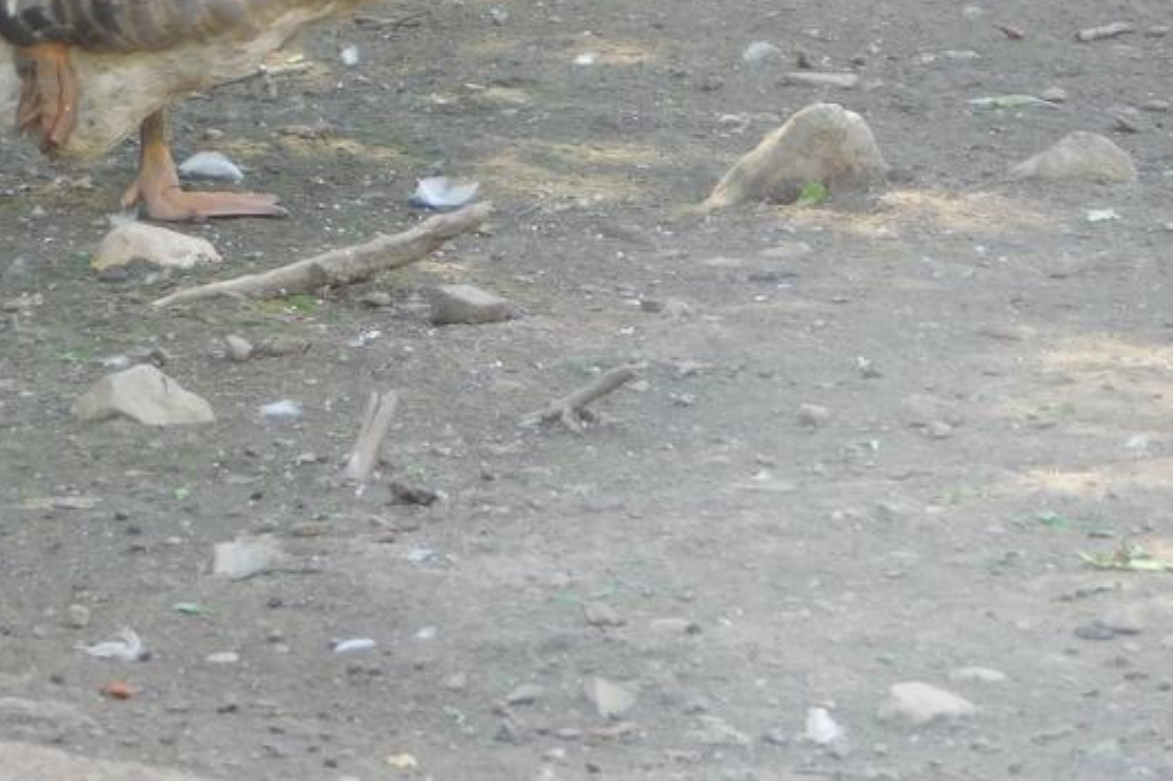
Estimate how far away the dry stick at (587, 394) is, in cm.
917.2
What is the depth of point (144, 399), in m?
9.195
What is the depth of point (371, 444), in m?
8.914
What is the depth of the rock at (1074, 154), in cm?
1121.9
